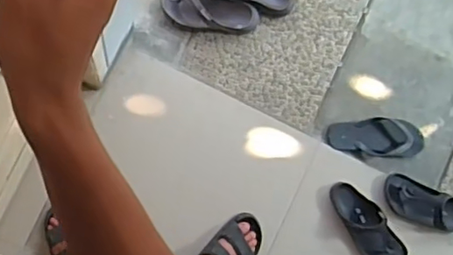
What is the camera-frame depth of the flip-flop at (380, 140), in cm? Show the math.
Edges: (323, 137), (424, 137)
Real span parallel to the image plane ≈ 28.1 cm
Apparent span = 424 - 323 = 101 px
Focal length ≈ 570 px
Depth = focal length * real span / apparent span = 570 * 28.1 / 101 = 158.6 cm
